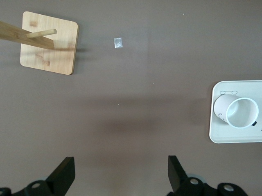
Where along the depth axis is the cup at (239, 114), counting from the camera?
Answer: 517 mm.
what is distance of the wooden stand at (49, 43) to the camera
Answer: 456 mm.
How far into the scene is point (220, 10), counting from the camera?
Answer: 475 mm.
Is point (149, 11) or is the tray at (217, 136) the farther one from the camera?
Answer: The tray at (217, 136).
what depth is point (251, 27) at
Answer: 487 mm.
